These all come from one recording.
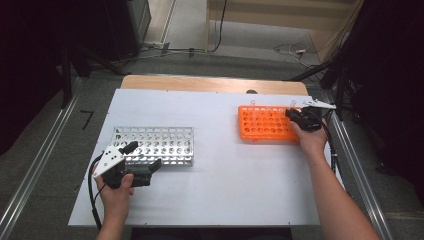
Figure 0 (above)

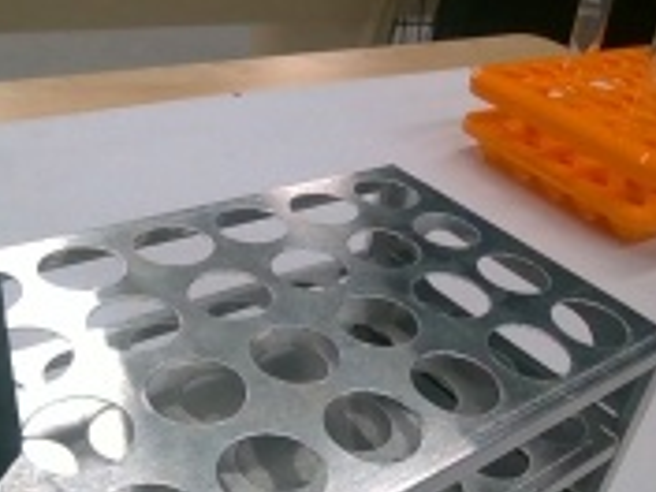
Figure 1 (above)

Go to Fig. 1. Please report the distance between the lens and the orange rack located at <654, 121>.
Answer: 407 millimeters.
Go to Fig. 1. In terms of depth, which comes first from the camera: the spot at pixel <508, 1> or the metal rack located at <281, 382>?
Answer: The metal rack located at <281, 382>.
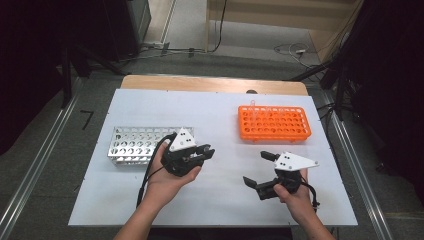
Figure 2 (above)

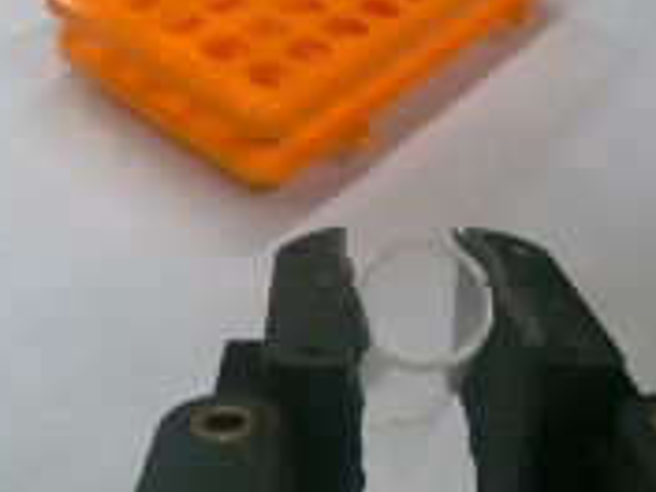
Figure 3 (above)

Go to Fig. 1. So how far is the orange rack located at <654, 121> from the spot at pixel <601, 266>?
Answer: 88 millimeters.
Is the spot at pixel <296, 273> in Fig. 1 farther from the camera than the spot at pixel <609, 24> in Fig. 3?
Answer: No.
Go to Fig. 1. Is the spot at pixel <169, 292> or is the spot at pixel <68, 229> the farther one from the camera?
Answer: The spot at pixel <68, 229>.
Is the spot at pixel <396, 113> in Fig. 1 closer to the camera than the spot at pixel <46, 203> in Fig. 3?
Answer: No.
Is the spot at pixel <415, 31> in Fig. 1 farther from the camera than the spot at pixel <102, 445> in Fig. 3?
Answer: Yes.
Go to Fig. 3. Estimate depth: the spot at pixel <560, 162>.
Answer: 357 millimeters.
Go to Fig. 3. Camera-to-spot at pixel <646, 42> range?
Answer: 432 millimeters.
